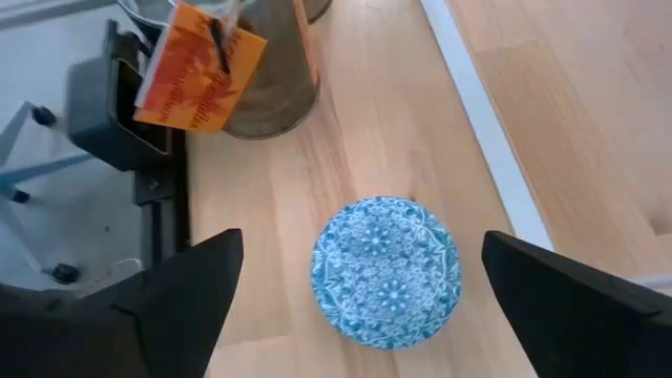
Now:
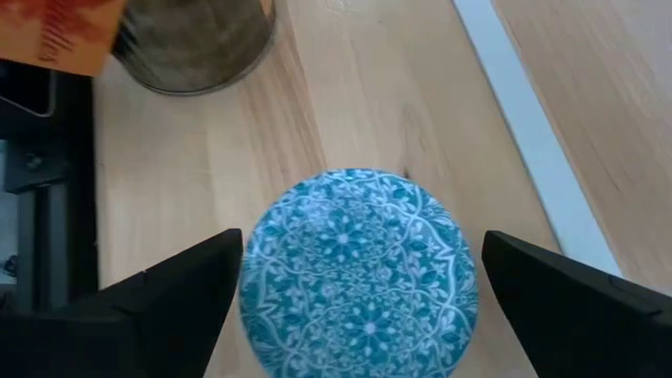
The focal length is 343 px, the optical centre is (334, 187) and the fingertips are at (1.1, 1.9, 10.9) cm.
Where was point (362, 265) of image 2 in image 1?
[388, 257]
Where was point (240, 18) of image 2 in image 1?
[299, 89]
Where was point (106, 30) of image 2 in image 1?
[228, 109]
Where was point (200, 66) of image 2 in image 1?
[268, 121]
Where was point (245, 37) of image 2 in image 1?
[300, 100]
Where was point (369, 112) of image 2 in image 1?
[386, 154]
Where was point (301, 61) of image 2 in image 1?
[337, 115]
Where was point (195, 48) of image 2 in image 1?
[268, 110]
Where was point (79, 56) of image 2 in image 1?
[210, 123]
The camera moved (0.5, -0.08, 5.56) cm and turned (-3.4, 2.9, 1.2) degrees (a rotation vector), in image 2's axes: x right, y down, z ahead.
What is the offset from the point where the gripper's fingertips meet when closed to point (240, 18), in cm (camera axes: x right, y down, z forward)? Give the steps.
Same point in image 1: (299, 89)
Lens distortion: small
Corrected for the turn = (299, 89) rotated by (3.4, -2.9, -1.2) degrees = (278, 67)
Parallax in y = 67 − 18 = 49 px
Pixels from centre = 67 − 187 = -120 px
Depth = (focal length × move down − pixels from centre × move ahead) / parallax = (343 × (-0.08) − (-120) × 5.56) / 49 = (-27.44 − (-667.2)) / 49 = 639.76 / 49 = 13.1 cm
Right of the camera = (x − centre x) × depth / focal length = (240 − 334) × 13.1 / 343 = -3.6 cm
Down from the camera = (y − centre y) × depth / focal length = (18 − 187) × 13.1 / 343 = -6.5 cm
Offset = (right, down, depth) − fingertips = (-3.6, -6.5, 13.1) − (1.1, 1.9, 10.9) = (-4.7, -8.4, 2.2) cm
Between the fingers? no
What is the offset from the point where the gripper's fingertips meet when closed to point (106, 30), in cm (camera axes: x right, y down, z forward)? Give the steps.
Same point in image 1: (228, 109)
Lens distortion: small
Corrected for the turn = (228, 109) rotated by (3.4, -2.9, -1.2) degrees = (205, 88)
Parallax in x = 205 − 106 = 99 px
Pixels from centre = 205 − 334 = -129 px
Depth = (focal length × move right − pixels from centre × move ahead) / parallax = (343 × 0.5 − (-129) × 5.56) / 99 = (171.5 − (-717.24)) / 99 = 888.74 / 99 = 9.0 cm
Right of the camera ≈ -6.1 cm
Down from the camera ≈ -4.2 cm
Offset = (right, down, depth) − fingertips = (-6.1, -4.2, 9.0) − (1.1, 1.9, 10.9) = (-7.2, -6.1, -1.9) cm
Between the fingers? no
